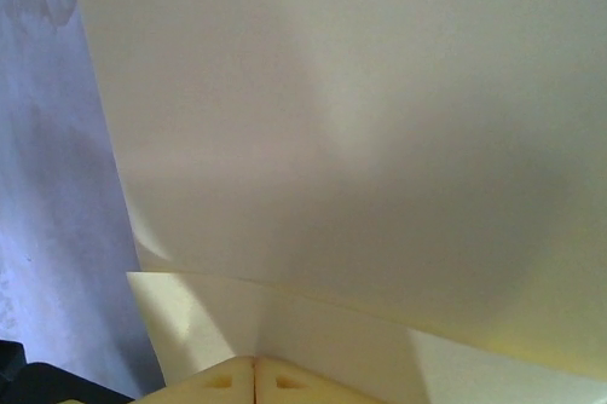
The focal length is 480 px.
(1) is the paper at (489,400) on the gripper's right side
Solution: Yes
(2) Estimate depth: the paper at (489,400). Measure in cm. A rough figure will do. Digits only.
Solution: 7
